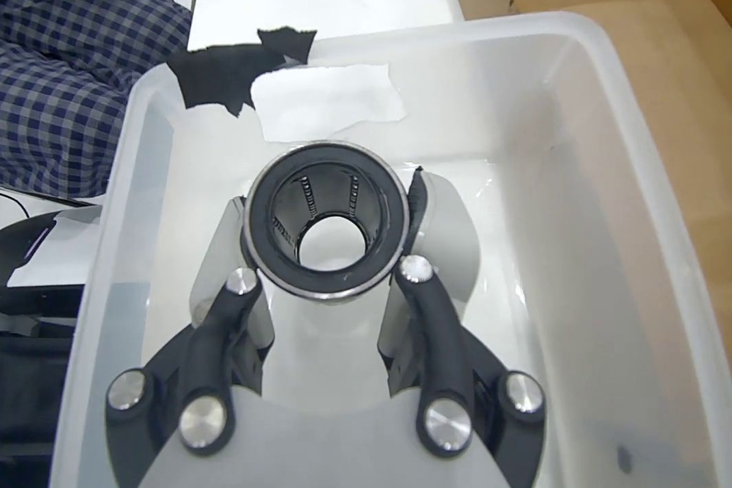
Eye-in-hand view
the cylindrical bearing width (real):
5 centimeters.
the cylindrical bearing depth value:
10 centimeters.
